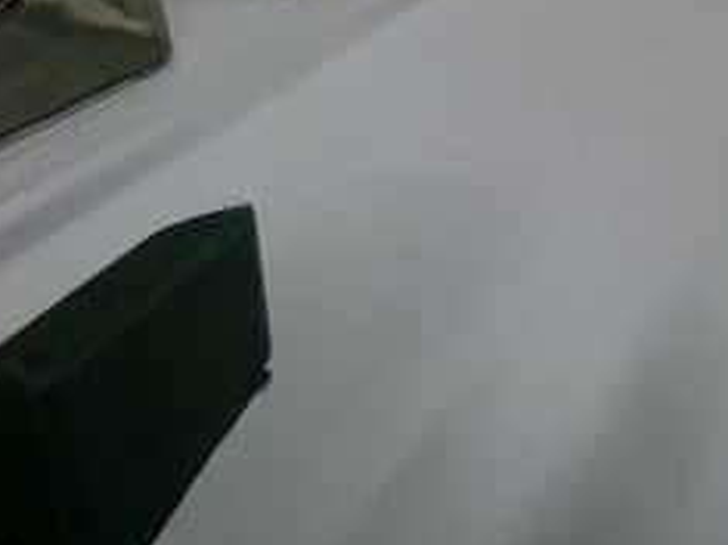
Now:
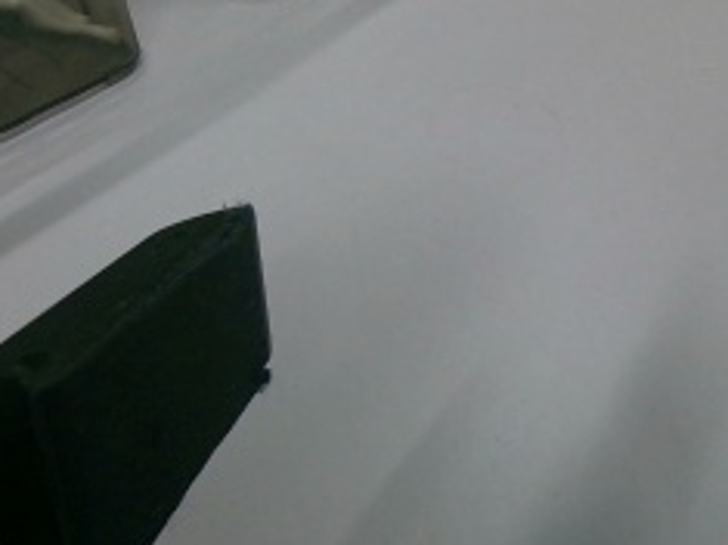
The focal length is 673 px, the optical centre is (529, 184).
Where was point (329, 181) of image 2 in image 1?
[355, 178]
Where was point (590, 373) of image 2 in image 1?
[610, 374]
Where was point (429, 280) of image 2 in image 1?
[451, 278]
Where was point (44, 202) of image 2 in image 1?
[76, 192]
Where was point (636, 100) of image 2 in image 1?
[657, 105]
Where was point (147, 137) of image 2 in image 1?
[176, 131]
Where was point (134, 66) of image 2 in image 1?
[166, 60]
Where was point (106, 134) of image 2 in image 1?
[137, 127]
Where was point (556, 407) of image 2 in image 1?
[576, 407]
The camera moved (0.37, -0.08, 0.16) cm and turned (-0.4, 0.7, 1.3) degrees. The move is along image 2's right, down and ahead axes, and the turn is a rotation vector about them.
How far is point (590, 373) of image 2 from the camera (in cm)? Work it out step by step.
Same point in image 1: (610, 374)
Lens distortion: small
With the camera's turn undone = (610, 374) rotated by (0.4, -0.7, -1.3) degrees = (606, 367)
Parallax in x = 606 - 590 = 16 px
Pixels from centre = 606 - 529 = 77 px
Depth = (focal length × move right - pixels from centre × move ahead) / parallax = (673 × 0.37 - 77 × 0.16) / 16 = (249.01 - 12.32) / 16 = 236.69 / 16 = 14.8 cm
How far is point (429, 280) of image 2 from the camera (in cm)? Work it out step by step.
Same point in image 1: (451, 278)
Lens distortion: small
With the camera's turn undone = (451, 278) rotated by (0.4, -0.7, -1.3) degrees = (445, 275)
Parallax in x = 445 - 429 = 16 px
Pixels from centre = 445 - 529 = -84 px
Depth = (focal length × move right - pixels from centre × move ahead) / parallax = (673 × 0.37 - (-84) × 0.16) / 16 = (249.01 - (-13.44)) / 16 = 262.45 / 16 = 16.4 cm
